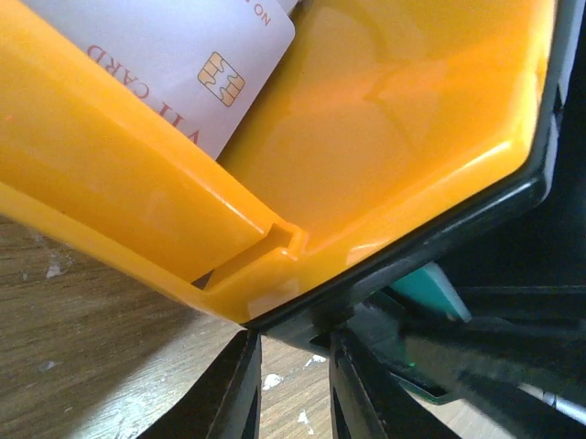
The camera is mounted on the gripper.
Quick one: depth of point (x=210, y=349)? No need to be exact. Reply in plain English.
The estimated depth of point (x=210, y=349) from the camera is 109 mm.

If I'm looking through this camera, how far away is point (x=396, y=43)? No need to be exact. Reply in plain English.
The scene depth at point (x=396, y=43) is 70 mm.

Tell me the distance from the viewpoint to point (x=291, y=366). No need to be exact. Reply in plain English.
Looking through the camera, point (x=291, y=366) is about 134 mm away.

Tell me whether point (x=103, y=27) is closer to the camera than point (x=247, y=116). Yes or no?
yes

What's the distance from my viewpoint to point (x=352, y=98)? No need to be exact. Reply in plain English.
Point (x=352, y=98) appears at a camera distance of 70 mm.

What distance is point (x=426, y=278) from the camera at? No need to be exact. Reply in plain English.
From the lens, point (x=426, y=278) is about 81 mm away.

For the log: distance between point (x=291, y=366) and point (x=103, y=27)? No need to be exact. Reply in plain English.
In the real scene, point (x=291, y=366) and point (x=103, y=27) are separated by 118 mm, point to point.

